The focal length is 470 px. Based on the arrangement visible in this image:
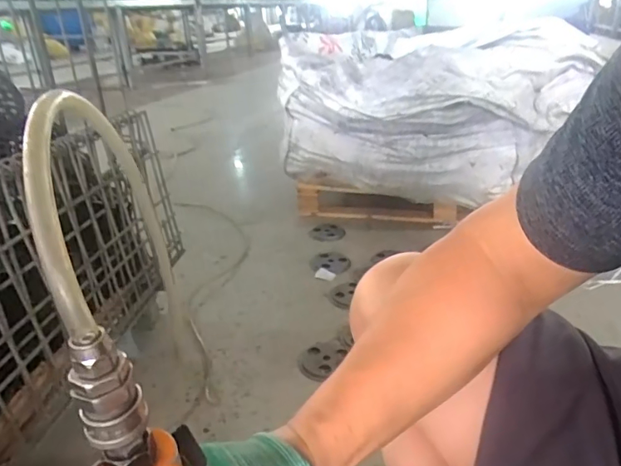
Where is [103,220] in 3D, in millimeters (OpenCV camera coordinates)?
(-410, -26, 947)

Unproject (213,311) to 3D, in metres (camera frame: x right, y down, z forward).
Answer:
(-0.254, 0.206, 1.242)

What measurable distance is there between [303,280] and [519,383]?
3.311 feet

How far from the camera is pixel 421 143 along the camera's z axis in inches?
53.08

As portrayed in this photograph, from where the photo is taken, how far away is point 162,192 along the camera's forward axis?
1.048 metres

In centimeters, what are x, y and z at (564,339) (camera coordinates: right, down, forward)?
(22.1, 9.3, 40.2)

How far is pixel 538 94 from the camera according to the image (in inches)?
50.51

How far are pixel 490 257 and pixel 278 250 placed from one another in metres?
1.202

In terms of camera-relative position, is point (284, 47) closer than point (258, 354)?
No

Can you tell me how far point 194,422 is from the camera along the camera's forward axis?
3.023 feet

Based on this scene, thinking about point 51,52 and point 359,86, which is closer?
point 51,52

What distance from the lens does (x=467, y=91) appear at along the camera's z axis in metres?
1.222

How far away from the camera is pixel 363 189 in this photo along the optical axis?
1636 mm

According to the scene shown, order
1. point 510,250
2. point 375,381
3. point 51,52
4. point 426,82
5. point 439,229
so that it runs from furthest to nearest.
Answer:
point 439,229
point 426,82
point 51,52
point 510,250
point 375,381

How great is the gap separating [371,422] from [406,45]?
1973 millimetres

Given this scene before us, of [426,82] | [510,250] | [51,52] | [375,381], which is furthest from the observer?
[426,82]

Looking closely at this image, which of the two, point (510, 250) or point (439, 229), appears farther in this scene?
point (439, 229)

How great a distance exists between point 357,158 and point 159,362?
0.802m

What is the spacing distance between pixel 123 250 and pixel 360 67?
0.860 meters

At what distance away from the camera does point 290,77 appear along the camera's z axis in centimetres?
162.3

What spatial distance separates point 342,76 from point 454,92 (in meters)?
0.340

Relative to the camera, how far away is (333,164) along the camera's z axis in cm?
152.5

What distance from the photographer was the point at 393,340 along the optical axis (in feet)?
1.120
